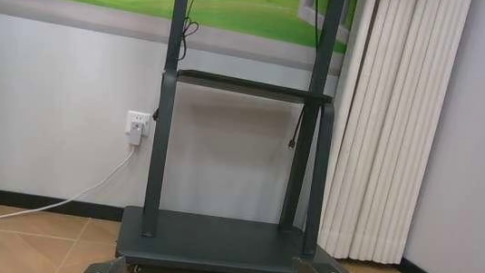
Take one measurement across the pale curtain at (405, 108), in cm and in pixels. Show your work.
Real span ≈ 36.8 cm
Edges: (343, 92), (439, 118)
Span in the image = √((439 - 343)² + (118 - 92)²) = 99 px
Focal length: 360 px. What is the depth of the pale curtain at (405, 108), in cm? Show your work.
Depth = focal length · real span / span in the image = 360 · 36.8 / 99 = 133.8 cm
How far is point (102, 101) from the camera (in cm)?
131.1
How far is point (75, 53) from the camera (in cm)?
126.7
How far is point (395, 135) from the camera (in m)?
1.270
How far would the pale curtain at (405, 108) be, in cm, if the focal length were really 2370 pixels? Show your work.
Depth = focal length · real span / span in the image = 2370 · 36.8 / 99 = 881.0 cm
